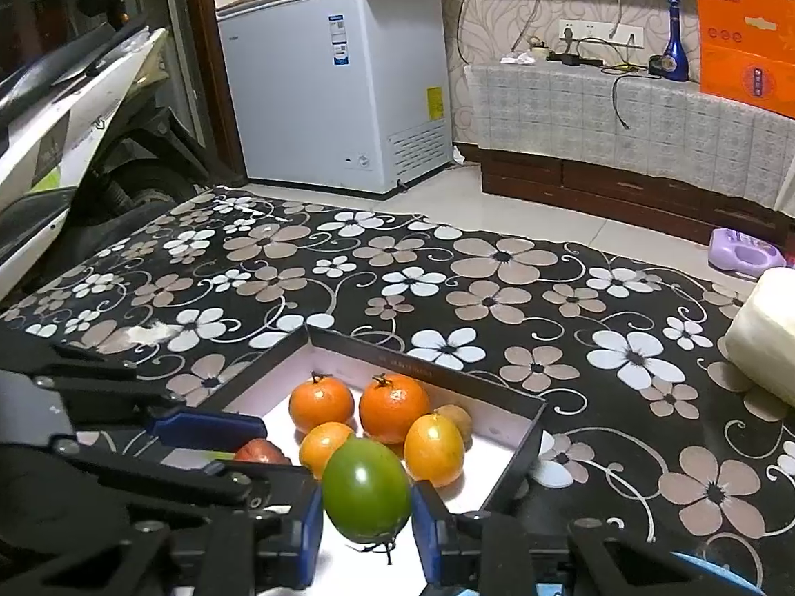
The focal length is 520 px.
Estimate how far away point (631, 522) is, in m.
0.24
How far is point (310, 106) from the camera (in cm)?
183.6
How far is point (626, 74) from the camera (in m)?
1.37
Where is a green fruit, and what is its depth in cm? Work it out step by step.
Pixel: (366, 489)
Edge pixels: (337, 531), (393, 454)
Apparent size = sqrt((393 - 337)^2 + (531 - 454)^2) = 95 px
True size: about 2.8 cm
Distance = focal length * true size / apparent size = 520 * 2.8 / 95 = 15.3 cm
